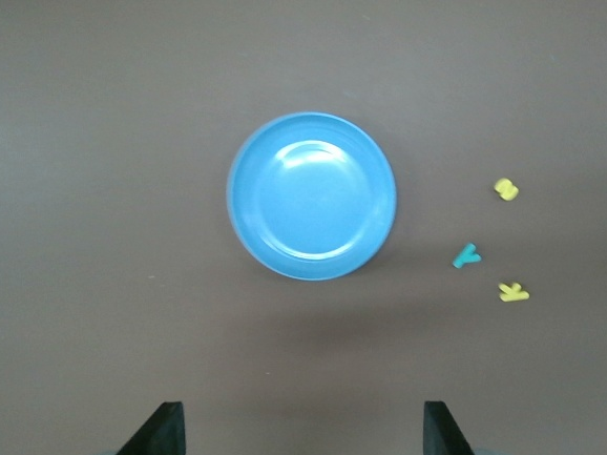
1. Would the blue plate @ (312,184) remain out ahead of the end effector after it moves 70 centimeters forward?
No
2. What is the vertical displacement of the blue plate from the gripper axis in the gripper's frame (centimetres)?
On the wrist cam picture, the blue plate is away from where the fingers aim, vertically, by 12.0 centimeters up.
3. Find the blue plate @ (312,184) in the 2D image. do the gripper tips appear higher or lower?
The gripper tips are lower in the 2D image.
